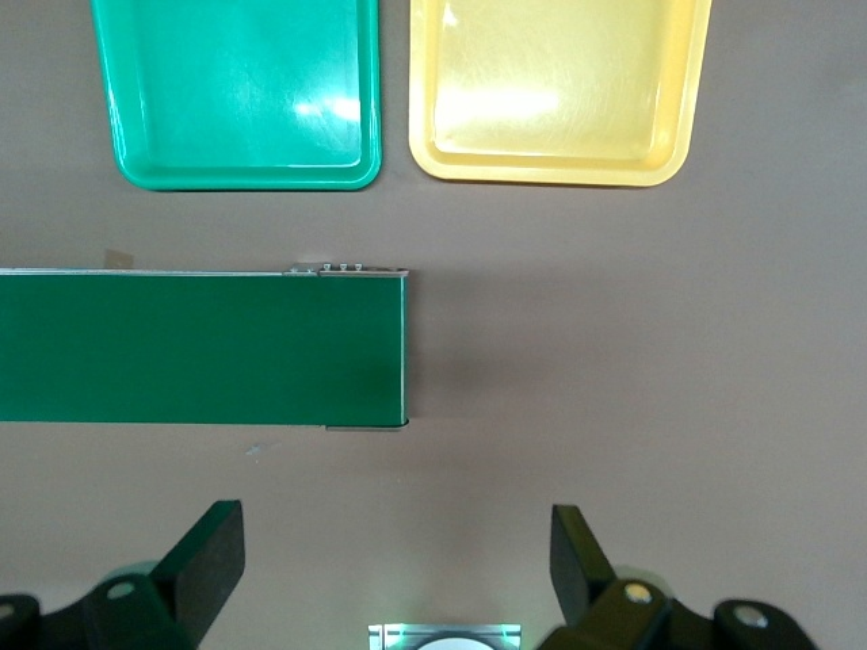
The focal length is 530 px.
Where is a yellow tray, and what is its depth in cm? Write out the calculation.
Pixel: (546, 91)
Endpoints: (411, 92), (696, 92)
Size in the image = 696 - 411 = 285 px
Real size: about 26.5 cm
Depth = focal length * real size / size in the image = 530 * 26.5 / 285 = 49.3 cm
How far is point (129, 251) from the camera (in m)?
0.544
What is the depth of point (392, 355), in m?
0.504
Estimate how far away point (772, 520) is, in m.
0.636
